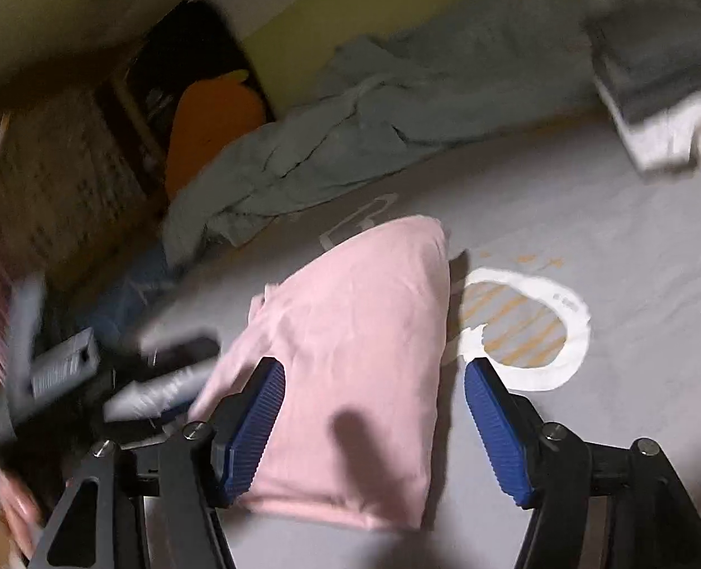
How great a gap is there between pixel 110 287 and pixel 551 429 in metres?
0.872

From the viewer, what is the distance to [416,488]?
0.127m

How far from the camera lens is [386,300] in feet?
0.643

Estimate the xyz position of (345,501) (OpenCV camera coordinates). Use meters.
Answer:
(-0.004, 0.102, 0.139)

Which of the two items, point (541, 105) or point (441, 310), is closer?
point (441, 310)

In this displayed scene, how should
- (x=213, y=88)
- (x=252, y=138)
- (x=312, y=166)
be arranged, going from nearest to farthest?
(x=312, y=166) → (x=252, y=138) → (x=213, y=88)

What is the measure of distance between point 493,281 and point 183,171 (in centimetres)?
104.5

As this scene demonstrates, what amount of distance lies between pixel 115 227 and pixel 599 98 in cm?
135.9

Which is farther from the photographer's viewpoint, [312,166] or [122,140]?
[122,140]

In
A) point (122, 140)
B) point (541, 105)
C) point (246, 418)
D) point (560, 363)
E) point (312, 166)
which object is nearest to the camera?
point (246, 418)

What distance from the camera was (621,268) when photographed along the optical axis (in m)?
0.157

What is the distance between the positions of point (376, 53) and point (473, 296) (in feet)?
2.678

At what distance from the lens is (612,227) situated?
18.4 centimetres

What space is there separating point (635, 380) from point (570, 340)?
1.74 inches

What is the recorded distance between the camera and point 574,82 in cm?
33.7

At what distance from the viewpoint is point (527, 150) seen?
1.145ft

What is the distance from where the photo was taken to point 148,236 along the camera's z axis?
111.4cm

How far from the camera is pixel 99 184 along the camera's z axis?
96.8 centimetres

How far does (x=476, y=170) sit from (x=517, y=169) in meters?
0.060

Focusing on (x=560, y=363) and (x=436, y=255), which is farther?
(x=436, y=255)

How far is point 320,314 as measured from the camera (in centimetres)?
21.8

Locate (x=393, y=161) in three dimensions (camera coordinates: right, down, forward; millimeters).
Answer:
(70, -205, 545)

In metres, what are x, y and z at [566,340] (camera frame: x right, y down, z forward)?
(0.110, 0.030, 0.149)
